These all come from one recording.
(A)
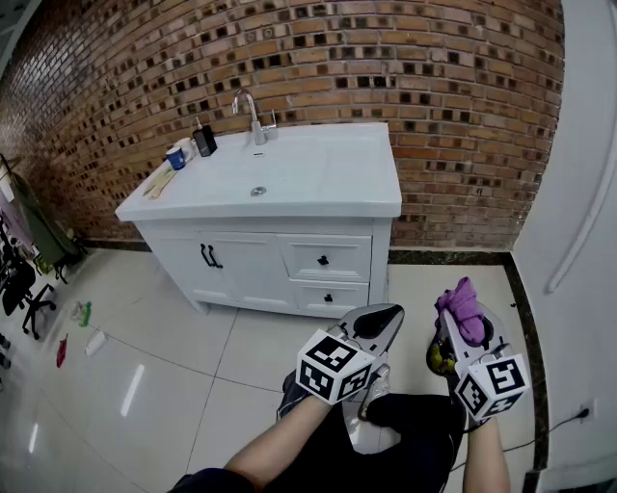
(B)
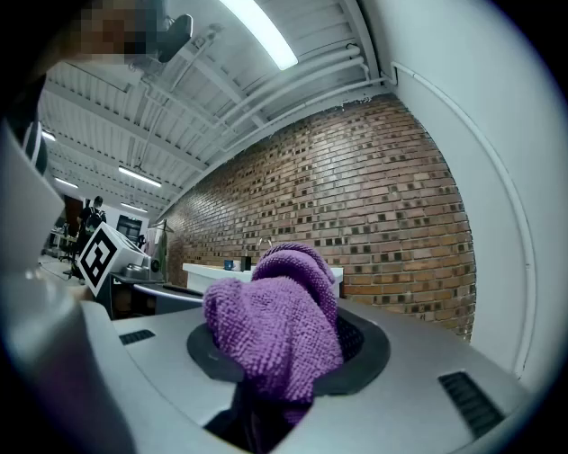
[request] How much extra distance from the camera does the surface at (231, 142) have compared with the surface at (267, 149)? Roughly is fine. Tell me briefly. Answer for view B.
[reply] by 0.5 m
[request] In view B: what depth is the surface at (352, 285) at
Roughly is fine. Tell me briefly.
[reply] Approximately 0.7 m.
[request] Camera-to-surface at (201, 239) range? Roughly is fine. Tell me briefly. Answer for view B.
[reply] Somewhere near 1.8 m.
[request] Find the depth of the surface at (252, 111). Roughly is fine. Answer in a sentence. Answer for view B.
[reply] The surface at (252, 111) sits about 1.4 m away.
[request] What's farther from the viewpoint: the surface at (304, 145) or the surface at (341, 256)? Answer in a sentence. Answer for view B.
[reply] It would be the surface at (304, 145).
